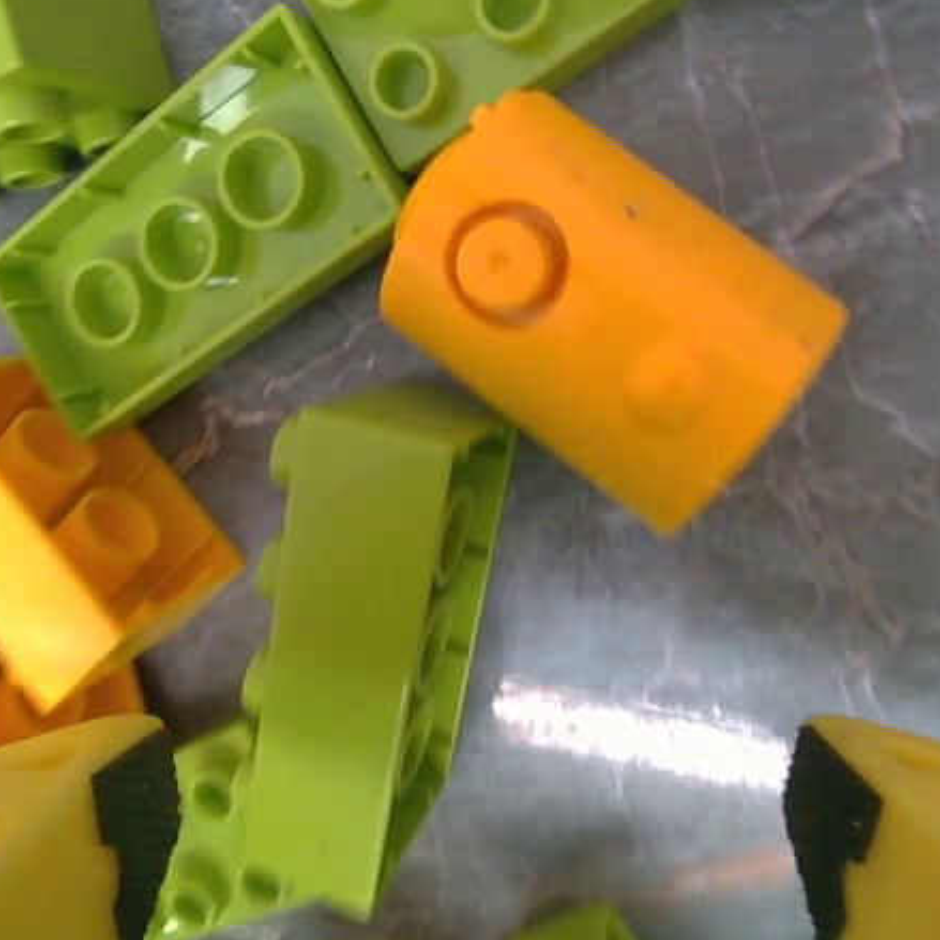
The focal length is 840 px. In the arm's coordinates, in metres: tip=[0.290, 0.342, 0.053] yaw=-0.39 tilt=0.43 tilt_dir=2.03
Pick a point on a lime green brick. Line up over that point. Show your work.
Lime green brick: pixel (352, 662)
Going straight down, the gripper lands at: (555, 634)
Gap right in the image ≈ -0.017 m
Gap up in the image ≈ 0.007 m (as if seen from straight overhead; perspective puts the point's pixel below the landing spot)
Image right, in the arm's axes = (cos(yaw), sin(yaw)) = (cos(-0.39), sin(-0.39)) = (0.925, -0.380)
Image up, in the arm's axes = (-sin(yaw), cos(yaw)) = (0.380, 0.925)
Move = gap right * image right + gap up * image up = -0.017 * (0.925, -0.380) + 0.007 * (0.380, 0.925) = (-0.013, 0.013) m
Goal = tip + move = (0.290, 0.342) + (-0.013, 0.013) = (0.277, 0.355) m
Length of the move = sqrt((-0.013)^2 + 0.013^2) = 0.018 m
Lined up before the move (within 0.02 m)? 0.018 < 0.02, so yes
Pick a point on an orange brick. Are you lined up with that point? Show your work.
Orange brick: pixel (609, 307)
Going straight down, the gripper lands at: (555, 634)
Gap right in the image ≈ 0.012 m
Gap up in the image ≈ 0.049 m
Image right, in the arm's axes = (cos(yaw), sin(yaw)) = (cos(-0.39), sin(-0.39)) = (0.925, -0.380)
Image up, in the arm's axes = (-sin(yaw), cos(yaw)) = (0.380, 0.925)
Move = gap right * image right + gap up * image up = 0.012 * (0.925, -0.380) + 0.049 * (0.380, 0.925) = (0.030, 0.041) m
Goal = tip + move = (0.290, 0.342) + (0.030, 0.041) = (0.320, 0.383) m
Length of the move = sqrt(0.030^2 + 0.041^2) = 0.051 m
Lined up (within 0.02 m)? 0.051 >= 0.02, so no
